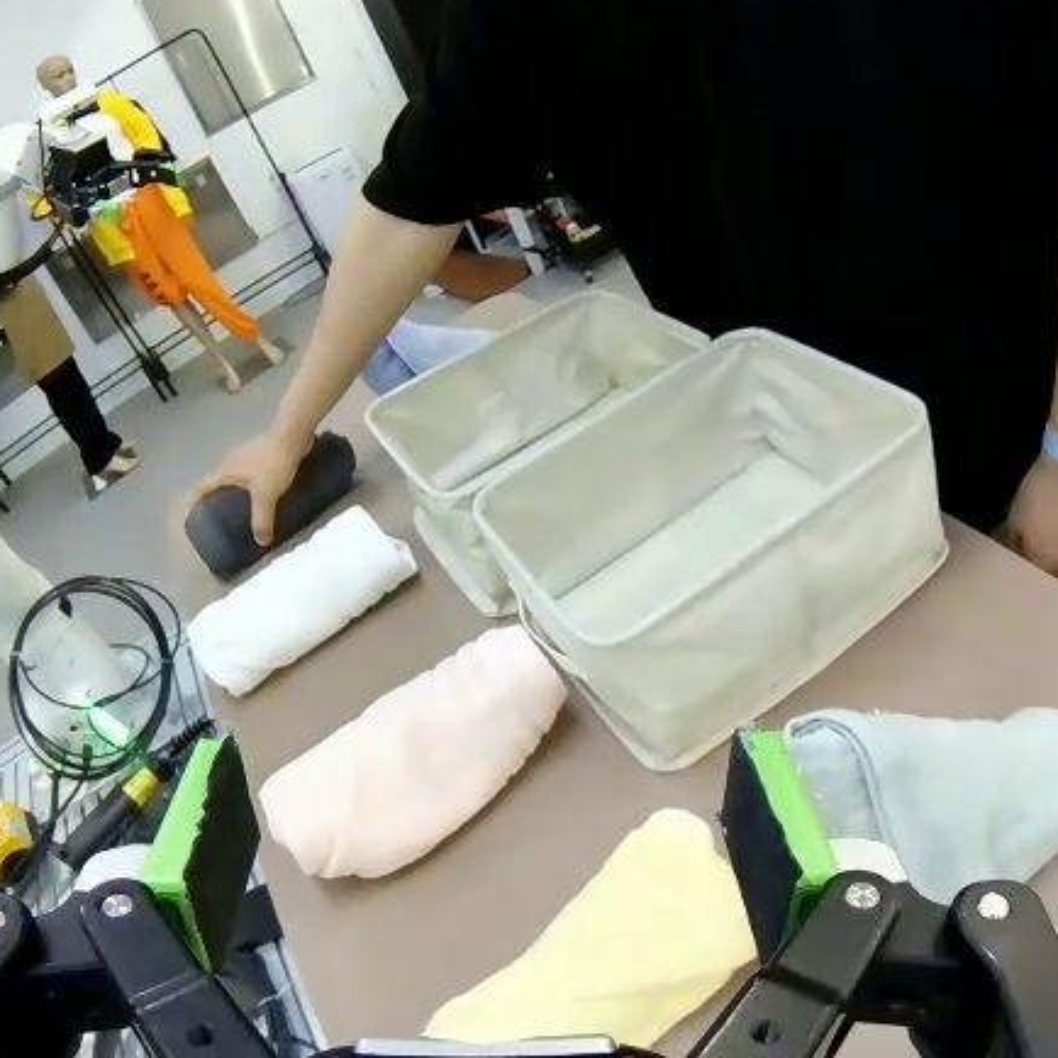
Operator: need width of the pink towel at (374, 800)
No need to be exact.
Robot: 107 millimetres
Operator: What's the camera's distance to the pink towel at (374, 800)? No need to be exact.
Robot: 576 millimetres
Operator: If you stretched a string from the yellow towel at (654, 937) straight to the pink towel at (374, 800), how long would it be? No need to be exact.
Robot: 225 millimetres
